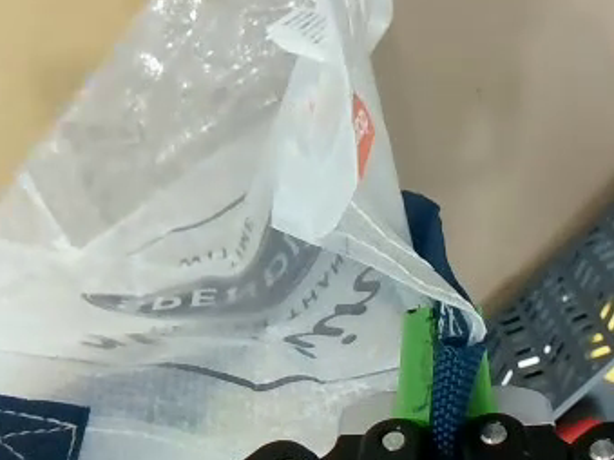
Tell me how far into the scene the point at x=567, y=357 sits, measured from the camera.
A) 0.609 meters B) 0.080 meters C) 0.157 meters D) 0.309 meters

D) 0.309 meters

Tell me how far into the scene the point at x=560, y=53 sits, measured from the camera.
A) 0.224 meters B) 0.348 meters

B) 0.348 meters

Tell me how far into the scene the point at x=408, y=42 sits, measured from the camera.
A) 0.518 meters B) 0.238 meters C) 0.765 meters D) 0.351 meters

D) 0.351 meters

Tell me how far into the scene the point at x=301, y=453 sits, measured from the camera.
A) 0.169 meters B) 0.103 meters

B) 0.103 meters

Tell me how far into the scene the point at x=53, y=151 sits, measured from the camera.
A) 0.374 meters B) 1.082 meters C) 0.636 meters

A) 0.374 meters

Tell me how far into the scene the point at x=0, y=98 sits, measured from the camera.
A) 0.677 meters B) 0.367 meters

B) 0.367 meters

